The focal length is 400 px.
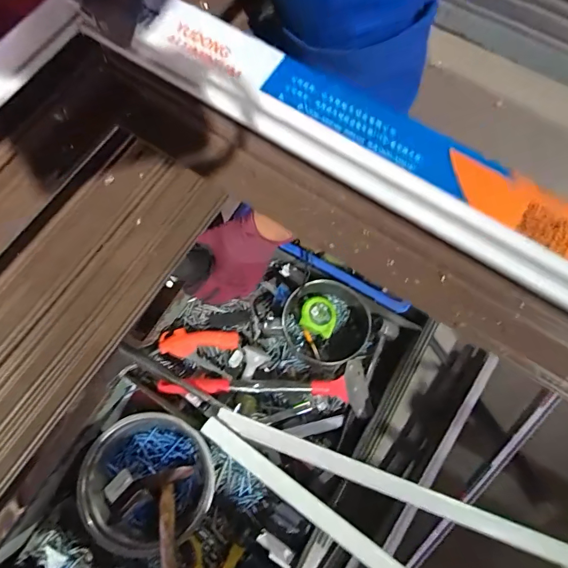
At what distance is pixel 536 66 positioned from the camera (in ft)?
2.095

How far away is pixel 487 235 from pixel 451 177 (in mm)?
28

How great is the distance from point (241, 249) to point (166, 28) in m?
0.369

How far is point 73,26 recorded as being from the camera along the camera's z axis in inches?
8.47

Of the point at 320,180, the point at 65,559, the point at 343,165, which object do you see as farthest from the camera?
the point at 65,559

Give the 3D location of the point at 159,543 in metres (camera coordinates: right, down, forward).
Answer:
(-0.190, 0.396, 0.616)

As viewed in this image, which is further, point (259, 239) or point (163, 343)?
point (163, 343)

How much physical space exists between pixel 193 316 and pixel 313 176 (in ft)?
1.915

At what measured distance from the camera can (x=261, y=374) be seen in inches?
28.88

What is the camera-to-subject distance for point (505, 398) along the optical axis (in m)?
1.177

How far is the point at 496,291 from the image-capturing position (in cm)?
21.5

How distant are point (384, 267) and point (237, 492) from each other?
0.608 meters

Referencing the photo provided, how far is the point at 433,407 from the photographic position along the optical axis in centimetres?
118.4

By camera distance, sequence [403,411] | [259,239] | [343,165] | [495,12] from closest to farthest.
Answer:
[343,165] < [259,239] < [495,12] < [403,411]

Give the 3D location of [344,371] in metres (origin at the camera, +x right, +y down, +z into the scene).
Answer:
(0.109, 0.157, 0.726)

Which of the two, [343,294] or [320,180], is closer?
[320,180]

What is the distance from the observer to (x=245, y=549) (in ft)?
2.158

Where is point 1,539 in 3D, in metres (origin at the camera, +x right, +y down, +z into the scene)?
(-0.423, 0.384, 0.605)

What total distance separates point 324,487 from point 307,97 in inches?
24.14

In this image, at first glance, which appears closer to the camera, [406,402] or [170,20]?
[170,20]

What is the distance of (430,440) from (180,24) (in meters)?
1.203

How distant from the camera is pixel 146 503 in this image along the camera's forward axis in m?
0.652

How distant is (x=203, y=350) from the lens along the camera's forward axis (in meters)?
0.745
